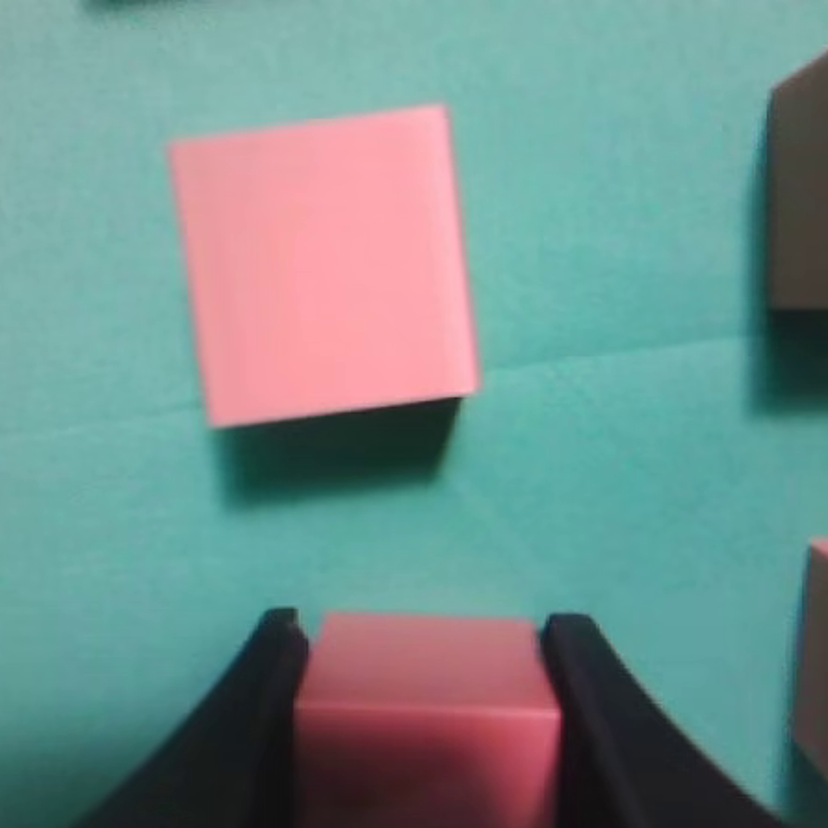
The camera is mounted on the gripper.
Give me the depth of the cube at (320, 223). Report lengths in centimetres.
Estimated at 9.4 cm.

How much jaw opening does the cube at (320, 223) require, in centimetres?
Somewhere near 2.9 cm.

